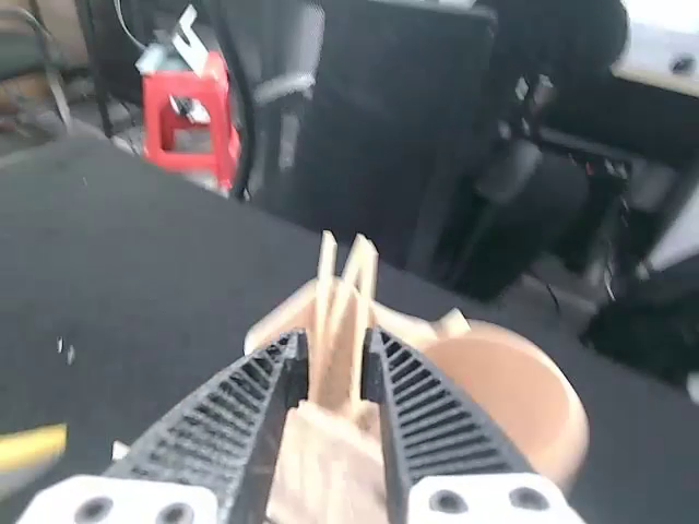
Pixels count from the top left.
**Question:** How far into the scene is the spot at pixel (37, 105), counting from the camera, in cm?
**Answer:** 172.9 cm.

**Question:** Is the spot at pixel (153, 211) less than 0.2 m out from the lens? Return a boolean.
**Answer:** False

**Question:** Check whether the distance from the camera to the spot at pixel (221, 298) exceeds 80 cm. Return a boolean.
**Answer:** False

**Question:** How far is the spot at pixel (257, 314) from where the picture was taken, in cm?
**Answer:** Roughly 42.2 cm.

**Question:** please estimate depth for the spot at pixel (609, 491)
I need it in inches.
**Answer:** Looks like 13.6 in.

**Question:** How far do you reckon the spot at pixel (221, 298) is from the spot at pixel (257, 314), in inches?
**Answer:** About 1.4 in.

